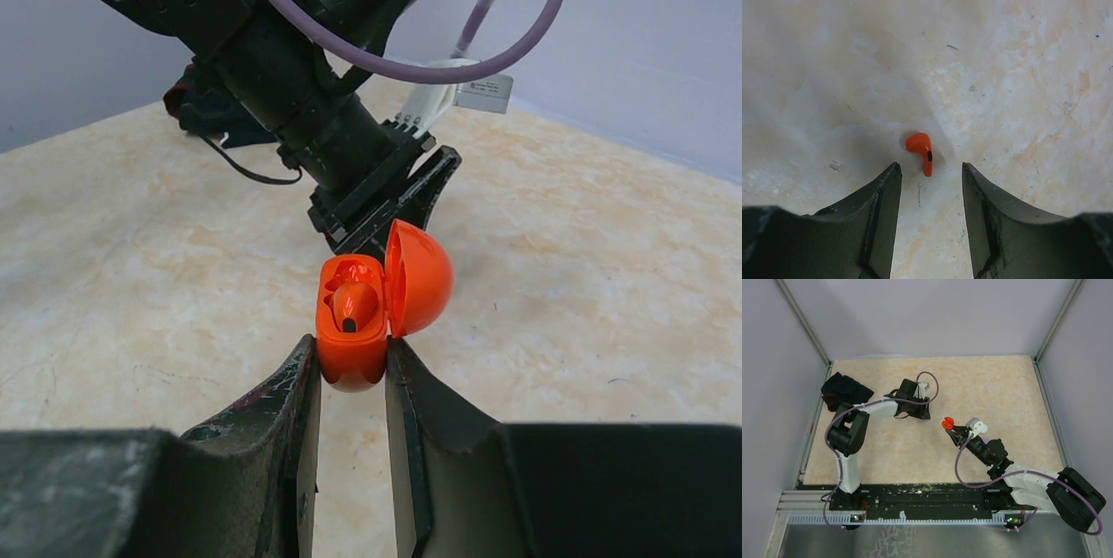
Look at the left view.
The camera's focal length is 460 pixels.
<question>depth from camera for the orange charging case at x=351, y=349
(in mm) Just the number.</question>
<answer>120</answer>
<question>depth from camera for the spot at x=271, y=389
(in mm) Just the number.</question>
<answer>98</answer>
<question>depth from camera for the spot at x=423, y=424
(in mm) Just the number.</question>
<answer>79</answer>
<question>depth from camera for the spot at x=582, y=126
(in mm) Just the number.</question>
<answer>590</answer>
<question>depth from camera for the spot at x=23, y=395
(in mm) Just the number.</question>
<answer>314</answer>
